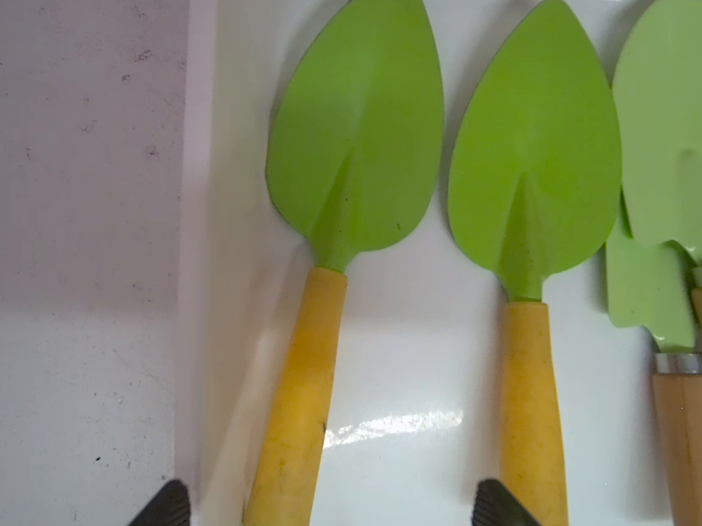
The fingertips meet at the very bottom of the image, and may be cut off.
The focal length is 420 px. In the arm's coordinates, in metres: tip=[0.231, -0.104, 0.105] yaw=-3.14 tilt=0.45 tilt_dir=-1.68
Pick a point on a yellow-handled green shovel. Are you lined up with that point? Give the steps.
Yellow-handled green shovel: at (330, 277)
Spot straight below the gripper: (321, 412)
Offset right in the image ≈ 0.004 m
Offset up in the image ≈ 0.047 m
Image right, in the arm's axes = (cos(yaw), sin(yaw)) = (cos(-3.14), sin(-3.14)) = (-1.000, -0.002)
Image up, in the arm's axes = (-sin(yaw), cos(yaw)) = (0.002, -1.000)
Move = offset right × image right + offset up × image up = 0.004 × (-1.000, -0.002) + 0.047 × (0.002, -1.000) = (-0.004, -0.047) m
Target = tip + move = (0.231, -0.104) + (-0.004, -0.047) = (0.227, -0.151) m
Distance to move = √((-0.004)² + (-0.047)²) = 0.047 m
Lined up (within 0.02 m)? 0.047 ≥ 0.02, so no
